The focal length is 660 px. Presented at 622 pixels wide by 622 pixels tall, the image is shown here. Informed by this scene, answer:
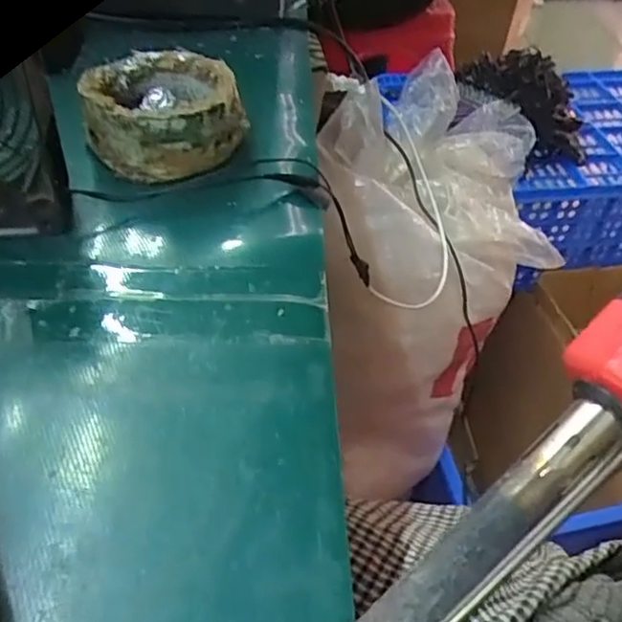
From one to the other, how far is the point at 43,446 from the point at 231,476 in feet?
0.229

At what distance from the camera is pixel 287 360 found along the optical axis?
0.280 m

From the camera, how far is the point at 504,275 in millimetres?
778

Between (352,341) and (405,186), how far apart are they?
19.2 cm

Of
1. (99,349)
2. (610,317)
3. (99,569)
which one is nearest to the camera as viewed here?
(610,317)

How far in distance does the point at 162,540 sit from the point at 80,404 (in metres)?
0.066

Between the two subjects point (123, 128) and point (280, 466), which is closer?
point (280, 466)

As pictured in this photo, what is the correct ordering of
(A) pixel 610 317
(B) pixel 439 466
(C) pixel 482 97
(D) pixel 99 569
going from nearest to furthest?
1. (A) pixel 610 317
2. (D) pixel 99 569
3. (B) pixel 439 466
4. (C) pixel 482 97

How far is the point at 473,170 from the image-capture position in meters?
0.737

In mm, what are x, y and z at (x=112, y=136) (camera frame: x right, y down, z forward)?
(-105, -93, 350)

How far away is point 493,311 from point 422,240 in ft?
0.586

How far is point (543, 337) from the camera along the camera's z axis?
106.9cm

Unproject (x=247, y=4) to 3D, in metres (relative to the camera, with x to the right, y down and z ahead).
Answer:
(-0.047, -0.228, 0.490)

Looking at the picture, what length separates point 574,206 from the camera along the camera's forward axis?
0.982 meters

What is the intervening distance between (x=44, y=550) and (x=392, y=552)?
0.612 ft

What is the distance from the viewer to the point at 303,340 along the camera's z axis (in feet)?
0.946

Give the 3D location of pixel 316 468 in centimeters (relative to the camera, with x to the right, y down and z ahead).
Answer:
(0.2, 5.8, 24.4)

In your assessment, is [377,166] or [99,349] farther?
[377,166]

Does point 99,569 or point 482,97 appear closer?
point 99,569

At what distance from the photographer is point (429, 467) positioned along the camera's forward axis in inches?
31.67

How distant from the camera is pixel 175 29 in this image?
0.490m

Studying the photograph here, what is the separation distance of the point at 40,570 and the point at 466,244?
1.823 ft

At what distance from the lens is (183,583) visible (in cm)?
21.4
